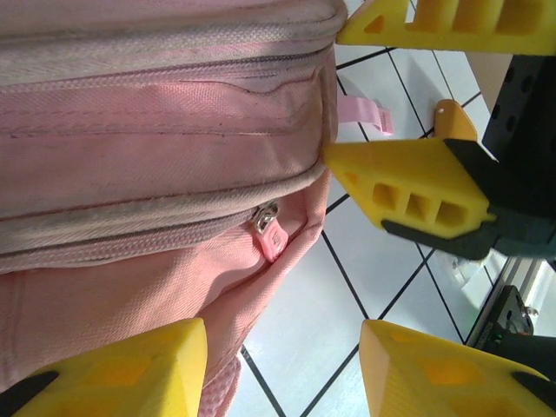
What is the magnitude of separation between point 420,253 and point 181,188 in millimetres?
289

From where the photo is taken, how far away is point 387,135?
33.5 centimetres

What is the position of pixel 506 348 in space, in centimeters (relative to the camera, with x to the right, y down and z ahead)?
(22.8, 13.7, 33.8)

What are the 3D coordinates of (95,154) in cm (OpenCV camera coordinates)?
(-4.8, -1.5, 9.1)

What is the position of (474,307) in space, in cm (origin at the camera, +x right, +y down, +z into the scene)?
(21.6, 10.6, 37.1)

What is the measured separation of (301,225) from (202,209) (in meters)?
0.06

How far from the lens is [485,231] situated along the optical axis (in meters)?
0.12

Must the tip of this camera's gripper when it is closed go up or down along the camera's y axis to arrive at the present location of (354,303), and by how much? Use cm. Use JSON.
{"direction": "down", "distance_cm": 3.8}

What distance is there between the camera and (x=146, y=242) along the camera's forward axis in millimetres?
97

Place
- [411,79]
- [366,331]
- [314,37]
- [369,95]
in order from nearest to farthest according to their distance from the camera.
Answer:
1. [366,331]
2. [314,37]
3. [369,95]
4. [411,79]

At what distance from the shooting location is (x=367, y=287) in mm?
279

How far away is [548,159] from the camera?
0.12m

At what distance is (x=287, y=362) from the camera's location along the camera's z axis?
22.2 centimetres

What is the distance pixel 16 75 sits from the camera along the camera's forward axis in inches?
3.29

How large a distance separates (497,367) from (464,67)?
1.687 feet

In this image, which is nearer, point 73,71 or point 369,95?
point 73,71

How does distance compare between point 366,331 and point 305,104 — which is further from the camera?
point 305,104

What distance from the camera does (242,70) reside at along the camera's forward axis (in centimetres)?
11.0

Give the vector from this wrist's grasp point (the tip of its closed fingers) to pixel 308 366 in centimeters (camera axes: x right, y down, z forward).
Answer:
(2.1, 7.1, 13.8)

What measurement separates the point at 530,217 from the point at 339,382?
0.18 metres

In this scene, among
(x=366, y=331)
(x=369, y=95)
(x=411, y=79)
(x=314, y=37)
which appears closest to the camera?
(x=366, y=331)

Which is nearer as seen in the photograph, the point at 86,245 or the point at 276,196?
the point at 86,245

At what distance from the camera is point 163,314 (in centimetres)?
10.6

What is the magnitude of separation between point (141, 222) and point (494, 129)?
15.3 cm

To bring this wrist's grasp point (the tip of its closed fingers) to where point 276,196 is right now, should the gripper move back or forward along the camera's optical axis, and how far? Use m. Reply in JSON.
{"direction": "forward", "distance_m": 0.028}

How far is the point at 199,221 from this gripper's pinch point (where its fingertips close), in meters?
0.04

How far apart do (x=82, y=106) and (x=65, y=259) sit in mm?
41
